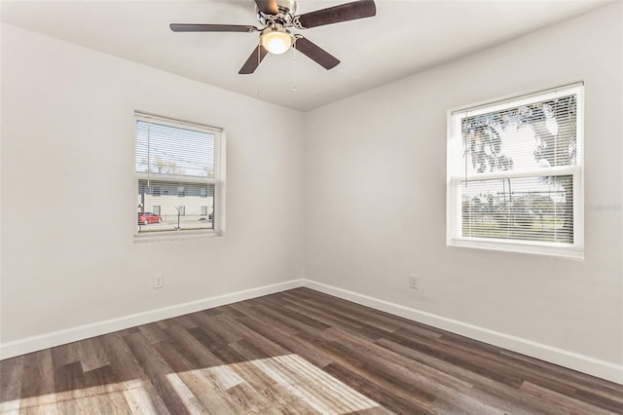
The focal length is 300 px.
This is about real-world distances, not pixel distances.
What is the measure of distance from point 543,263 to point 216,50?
3251 millimetres

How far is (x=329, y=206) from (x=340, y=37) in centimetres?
211

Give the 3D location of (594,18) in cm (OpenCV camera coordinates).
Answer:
(200, -133, 210)

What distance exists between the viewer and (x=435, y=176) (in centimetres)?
296

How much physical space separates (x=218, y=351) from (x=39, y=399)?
1.09 m

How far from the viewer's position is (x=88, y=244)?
2.66 metres

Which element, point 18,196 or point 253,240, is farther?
point 253,240

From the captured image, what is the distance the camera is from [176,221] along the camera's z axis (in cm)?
327

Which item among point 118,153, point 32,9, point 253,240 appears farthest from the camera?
point 253,240

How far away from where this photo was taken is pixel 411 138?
315cm

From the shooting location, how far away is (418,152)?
10.2 feet

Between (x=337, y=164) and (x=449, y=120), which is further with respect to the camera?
(x=337, y=164)

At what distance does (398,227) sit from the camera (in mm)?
3264

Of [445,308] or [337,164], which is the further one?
[337,164]

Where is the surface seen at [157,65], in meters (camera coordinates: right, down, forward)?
(-1.55, -1.42, 2.97)

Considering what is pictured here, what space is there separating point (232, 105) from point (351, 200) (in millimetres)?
1882

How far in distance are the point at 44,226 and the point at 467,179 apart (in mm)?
3733

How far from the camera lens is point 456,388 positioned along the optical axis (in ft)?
6.37

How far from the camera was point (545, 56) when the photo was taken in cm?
231

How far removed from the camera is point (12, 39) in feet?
7.66

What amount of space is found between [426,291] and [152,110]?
3.34m

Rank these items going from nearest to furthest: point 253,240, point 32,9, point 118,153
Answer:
point 32,9 < point 118,153 < point 253,240

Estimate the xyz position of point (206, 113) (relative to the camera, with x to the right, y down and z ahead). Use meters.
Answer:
(-1.21, -1.08, 3.42)
